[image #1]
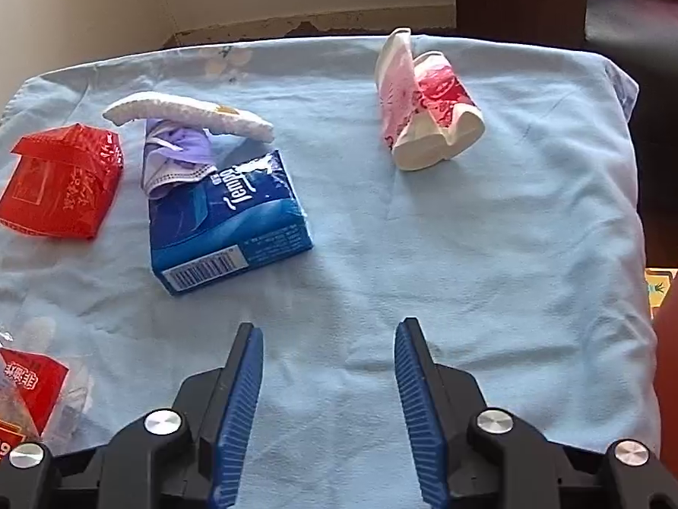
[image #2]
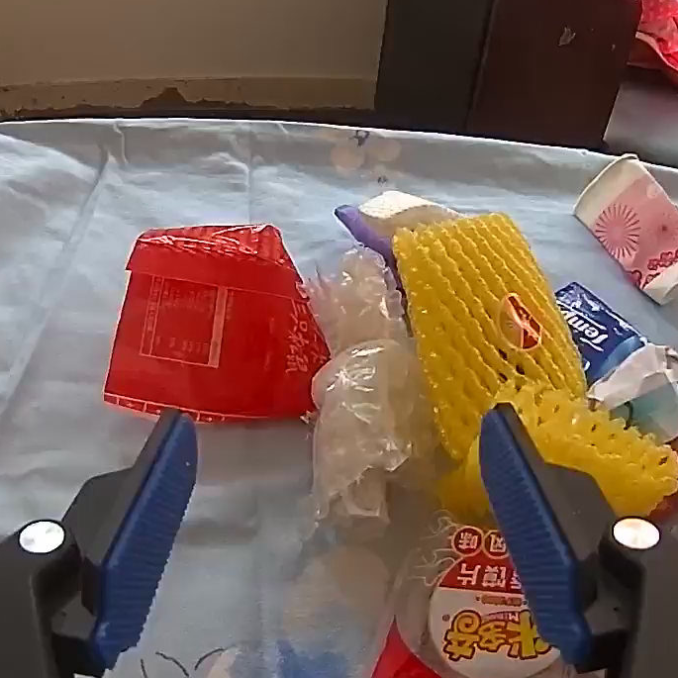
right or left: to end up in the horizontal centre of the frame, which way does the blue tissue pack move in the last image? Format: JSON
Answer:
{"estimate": "left"}
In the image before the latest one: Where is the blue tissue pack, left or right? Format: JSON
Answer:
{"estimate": "left"}
